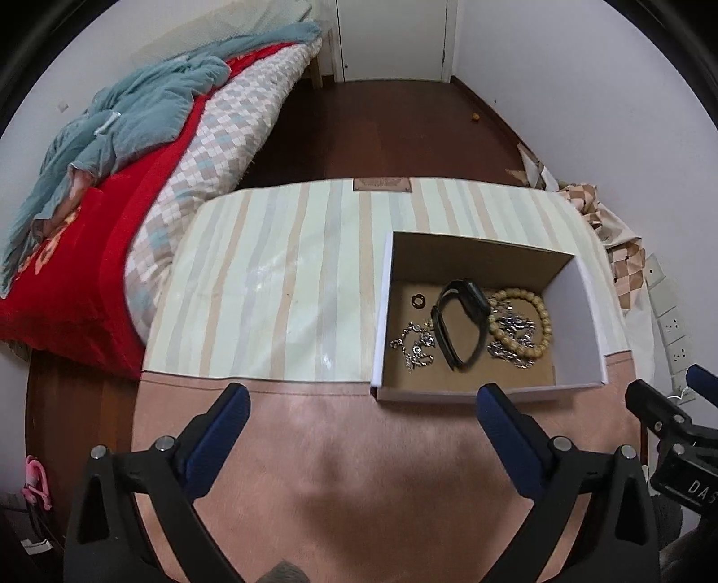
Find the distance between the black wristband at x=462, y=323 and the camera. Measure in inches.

9.4 in.

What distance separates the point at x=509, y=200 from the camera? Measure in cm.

31.2 cm.

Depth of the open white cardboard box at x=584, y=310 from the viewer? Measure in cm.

17.6 cm.

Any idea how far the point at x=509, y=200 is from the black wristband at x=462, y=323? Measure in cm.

20.3 cm.

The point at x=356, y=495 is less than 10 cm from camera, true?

No.

